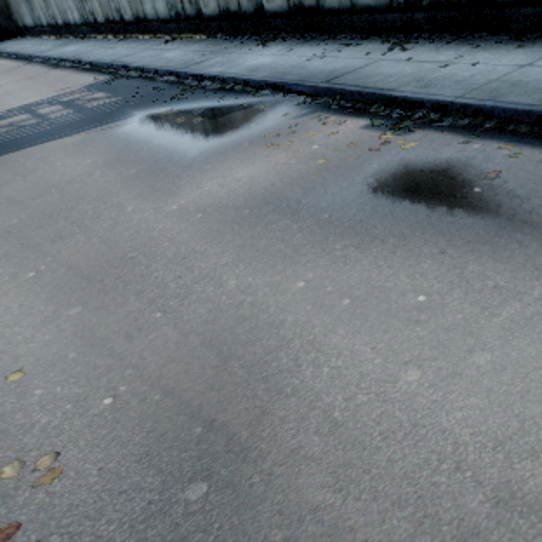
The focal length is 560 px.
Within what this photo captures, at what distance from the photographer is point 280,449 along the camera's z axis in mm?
3081

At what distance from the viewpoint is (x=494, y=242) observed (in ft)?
14.2

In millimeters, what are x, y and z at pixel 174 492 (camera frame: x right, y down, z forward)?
(-514, 1206, 3011)

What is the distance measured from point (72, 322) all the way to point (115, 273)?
77cm

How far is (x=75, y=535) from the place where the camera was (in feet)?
9.62

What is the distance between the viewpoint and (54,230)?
6.92 metres

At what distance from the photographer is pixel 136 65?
16140 mm

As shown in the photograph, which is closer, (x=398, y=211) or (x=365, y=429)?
(x=365, y=429)

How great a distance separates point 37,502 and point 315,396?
170 centimetres

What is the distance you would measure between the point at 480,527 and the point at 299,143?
234 inches

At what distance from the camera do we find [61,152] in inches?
403

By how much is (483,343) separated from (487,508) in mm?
1180

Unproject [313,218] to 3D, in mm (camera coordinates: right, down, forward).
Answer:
(438, -515, 5508)

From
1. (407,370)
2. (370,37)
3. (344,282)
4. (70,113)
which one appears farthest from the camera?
(70,113)

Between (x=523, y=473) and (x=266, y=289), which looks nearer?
(x=523, y=473)

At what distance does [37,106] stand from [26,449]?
1341 cm

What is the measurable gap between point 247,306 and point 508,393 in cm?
210

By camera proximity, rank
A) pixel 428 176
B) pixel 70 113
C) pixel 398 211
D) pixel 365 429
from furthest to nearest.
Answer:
1. pixel 70 113
2. pixel 428 176
3. pixel 398 211
4. pixel 365 429

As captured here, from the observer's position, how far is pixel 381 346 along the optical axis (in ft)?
11.8

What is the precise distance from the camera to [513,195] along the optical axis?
194 inches

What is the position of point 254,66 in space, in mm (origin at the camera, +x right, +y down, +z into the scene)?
(-305, -4276, 11933)

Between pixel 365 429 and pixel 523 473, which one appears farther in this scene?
pixel 365 429

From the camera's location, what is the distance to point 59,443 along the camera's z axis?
3.58 m
